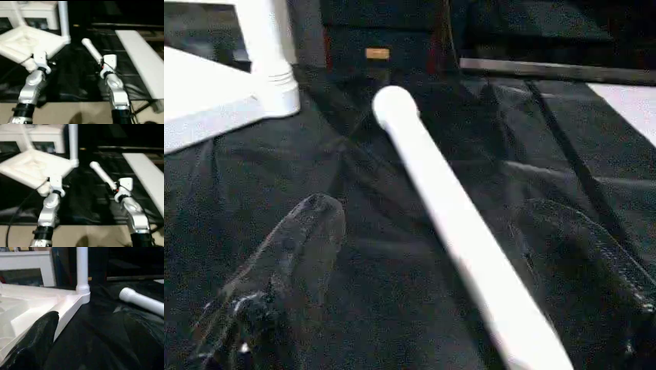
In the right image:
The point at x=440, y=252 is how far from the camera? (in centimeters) 19.5 centimeters
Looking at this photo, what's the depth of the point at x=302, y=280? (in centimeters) 7.1 centimeters
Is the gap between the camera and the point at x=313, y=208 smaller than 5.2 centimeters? nope
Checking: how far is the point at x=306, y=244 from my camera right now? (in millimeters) 73 millimeters
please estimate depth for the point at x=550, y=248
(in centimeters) 8.2 centimeters
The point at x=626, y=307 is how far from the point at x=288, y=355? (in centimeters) 7.1 centimeters
